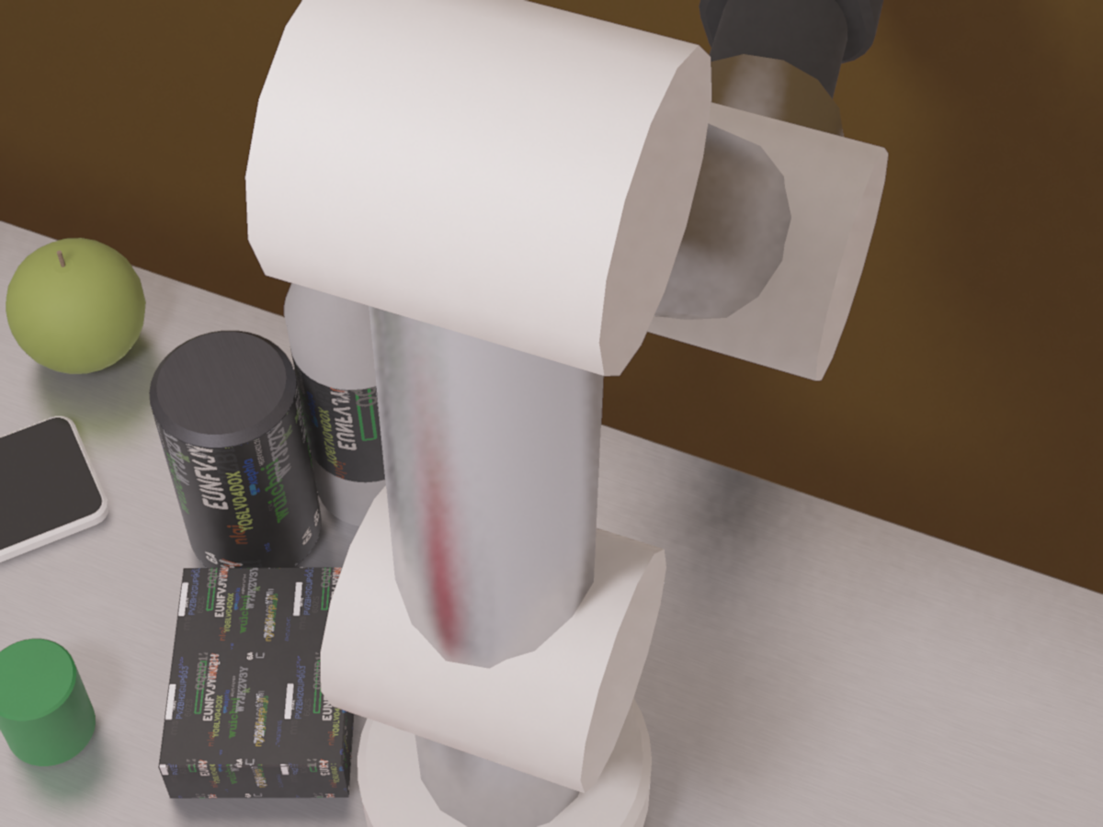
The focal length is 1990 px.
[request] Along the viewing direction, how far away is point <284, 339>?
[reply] about 41.9 inches
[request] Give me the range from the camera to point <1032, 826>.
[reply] about 35.3 inches
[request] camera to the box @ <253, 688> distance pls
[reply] about 35.6 inches
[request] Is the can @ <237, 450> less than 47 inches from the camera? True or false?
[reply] true
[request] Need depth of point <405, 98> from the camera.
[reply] about 21.5 inches
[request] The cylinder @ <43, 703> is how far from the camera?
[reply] about 34.8 inches
